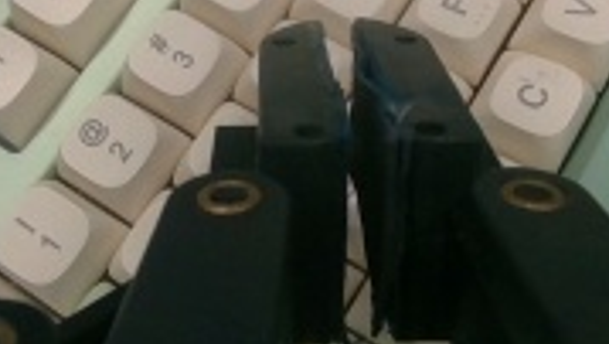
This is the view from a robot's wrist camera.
* **the point at (x=178, y=151) distance to camera:** 127 millimetres
* **the point at (x=11, y=168) depth from viewpoint:** 132 millimetres
* **depth reading for the point at (x=233, y=206):** 78 millimetres
